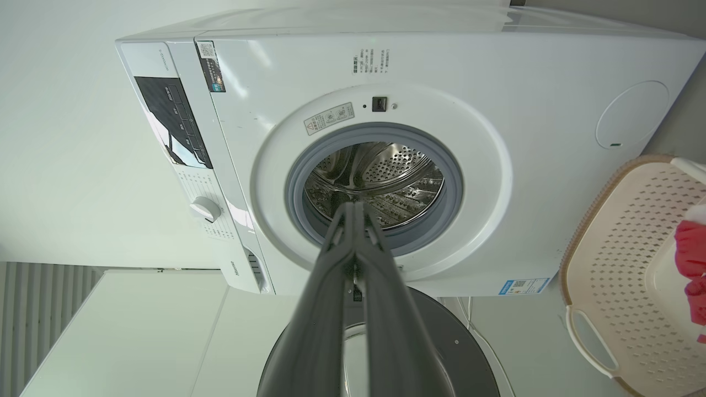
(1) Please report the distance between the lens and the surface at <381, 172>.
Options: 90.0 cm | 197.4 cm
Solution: 90.0 cm
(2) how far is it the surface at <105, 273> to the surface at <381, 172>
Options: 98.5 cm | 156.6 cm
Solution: 156.6 cm
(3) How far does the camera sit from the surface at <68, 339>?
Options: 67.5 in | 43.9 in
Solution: 43.9 in
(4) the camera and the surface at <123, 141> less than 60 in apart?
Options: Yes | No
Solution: Yes
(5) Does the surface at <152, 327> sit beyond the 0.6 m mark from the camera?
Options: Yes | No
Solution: Yes
